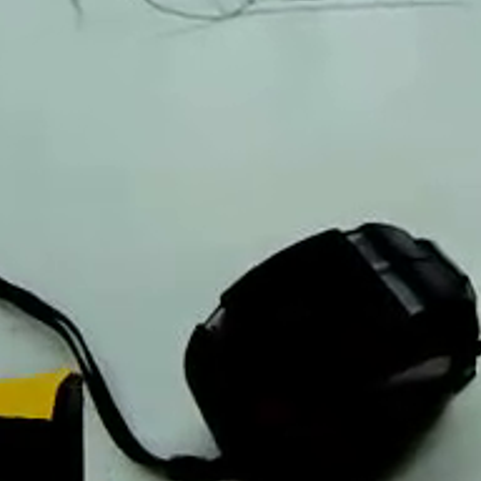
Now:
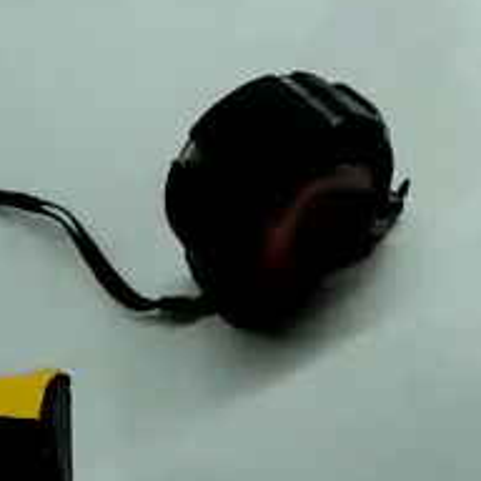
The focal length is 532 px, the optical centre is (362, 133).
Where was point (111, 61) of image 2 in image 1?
[156, 129]
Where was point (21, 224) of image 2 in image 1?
[25, 321]
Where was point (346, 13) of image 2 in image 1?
[426, 97]
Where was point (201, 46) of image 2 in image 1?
[260, 123]
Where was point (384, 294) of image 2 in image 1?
[441, 468]
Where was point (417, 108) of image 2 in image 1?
out of view
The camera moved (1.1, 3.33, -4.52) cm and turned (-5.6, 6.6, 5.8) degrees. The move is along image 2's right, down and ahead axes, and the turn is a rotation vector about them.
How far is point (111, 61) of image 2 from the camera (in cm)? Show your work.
In image 1: (156, 129)
Lens distortion: too large to triangulate
Estimated depth ≈ 34.2 cm
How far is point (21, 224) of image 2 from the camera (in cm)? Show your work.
In image 1: (25, 321)
Lens distortion: too large to triangulate
Estimated depth ≈ 21.7 cm
